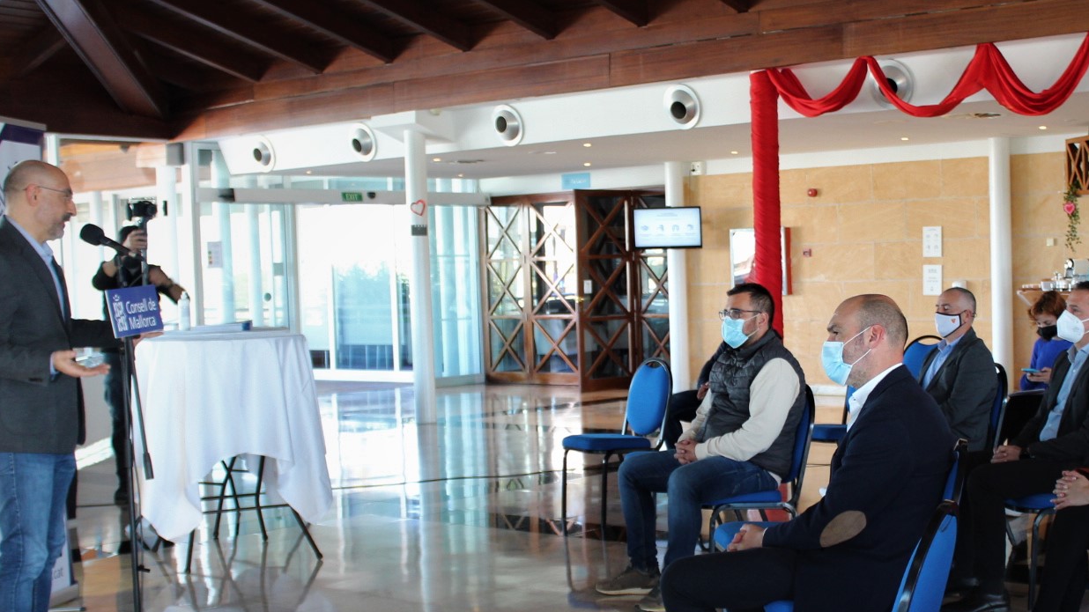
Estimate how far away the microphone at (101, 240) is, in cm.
384.6
